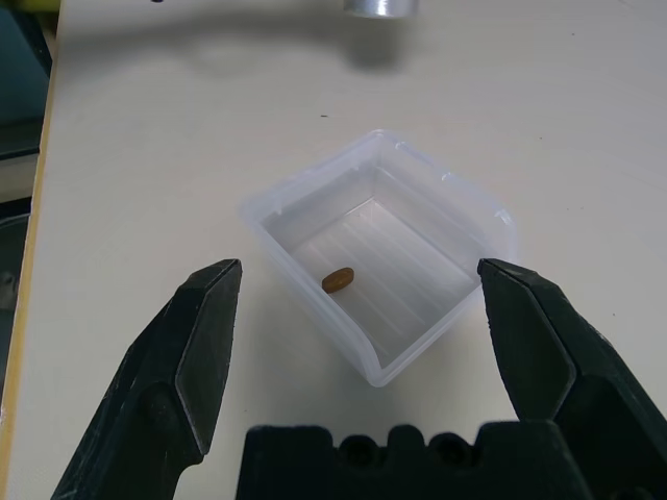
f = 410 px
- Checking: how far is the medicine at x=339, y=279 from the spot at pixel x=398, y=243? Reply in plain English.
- The spot at pixel x=398, y=243 lies at a distance from the medicine at x=339, y=279 of about 2 in.
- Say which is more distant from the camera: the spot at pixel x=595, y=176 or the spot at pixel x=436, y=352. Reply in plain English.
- Comparing the spot at pixel x=436, y=352 and the spot at pixel x=595, y=176, the more distant object is the spot at pixel x=595, y=176.
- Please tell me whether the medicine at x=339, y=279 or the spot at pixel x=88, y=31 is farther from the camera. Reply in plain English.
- Given the medicine at x=339, y=279 and the spot at pixel x=88, y=31, the farther one from the lens is the spot at pixel x=88, y=31.
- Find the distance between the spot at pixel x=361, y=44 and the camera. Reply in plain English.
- Seen from the camera, the spot at pixel x=361, y=44 lies at a depth of 17 in.
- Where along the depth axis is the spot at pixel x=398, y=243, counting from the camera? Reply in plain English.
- Along the camera's viewing axis, the spot at pixel x=398, y=243 is 10 in out.
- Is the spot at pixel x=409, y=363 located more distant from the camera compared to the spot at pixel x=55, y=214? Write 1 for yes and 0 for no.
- 0
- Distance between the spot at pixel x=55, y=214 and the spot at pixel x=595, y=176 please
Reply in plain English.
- The segment joining the spot at pixel x=55, y=214 and the spot at pixel x=595, y=176 has a length of 14 in.
